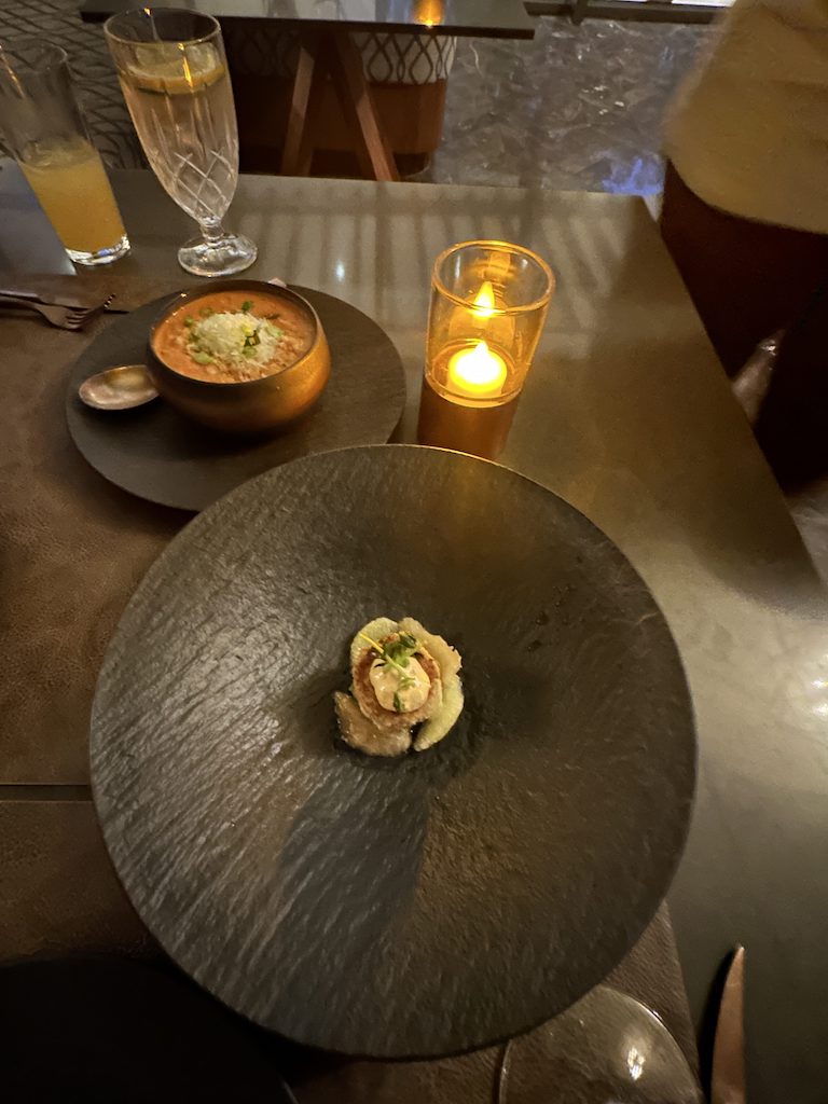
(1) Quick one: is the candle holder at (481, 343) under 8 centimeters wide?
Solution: Yes.
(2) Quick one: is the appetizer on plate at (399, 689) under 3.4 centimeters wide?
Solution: No.
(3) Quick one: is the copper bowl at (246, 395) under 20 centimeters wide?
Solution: Yes.
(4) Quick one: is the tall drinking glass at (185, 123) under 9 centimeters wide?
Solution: Yes.
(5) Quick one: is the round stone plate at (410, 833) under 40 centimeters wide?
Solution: Yes.
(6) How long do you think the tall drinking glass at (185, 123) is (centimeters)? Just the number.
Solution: 19.6
